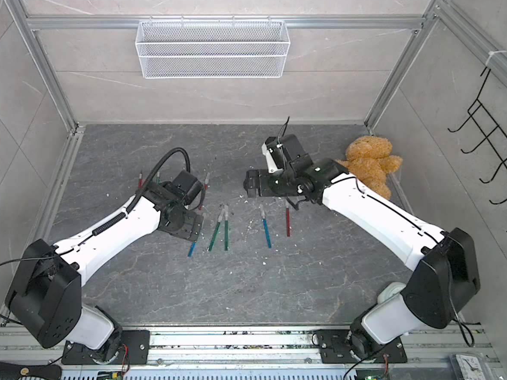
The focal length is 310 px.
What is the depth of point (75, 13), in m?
0.924
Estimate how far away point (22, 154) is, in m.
0.954
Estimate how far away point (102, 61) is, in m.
1.058
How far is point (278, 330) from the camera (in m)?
0.788
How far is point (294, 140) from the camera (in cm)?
64.8
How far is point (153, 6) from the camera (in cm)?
91.7
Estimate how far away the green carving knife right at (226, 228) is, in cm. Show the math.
Edges: (226, 205), (226, 250)
True size ≈ 13.8 cm
Apparent size = 250 − 205 = 45 px
Depth = focal length × true size ÷ apparent size = 310 × 13.8 ÷ 45 = 95.1 cm
